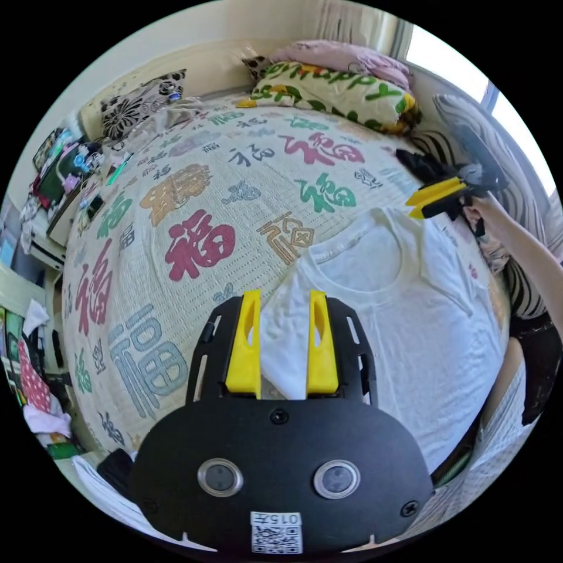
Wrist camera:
**From where this photo was taken, how far away is the surface at (412, 332) in centimetres? Digits only.**
23.3

**From where this photo was taken, how far away is the surface at (182, 263) in centimetres? Digits only.**
26.7

**From where this photo was taken, how far away is the surface at (214, 292) in centimetres? Digits only.**
25.2

**From where this photo was taken, how far away is the surface at (240, 352) in centimetres? Digits only.**
7.5

**From where this photo was taken, how far away is the surface at (284, 279) in centimetres? Digits only.**
25.8

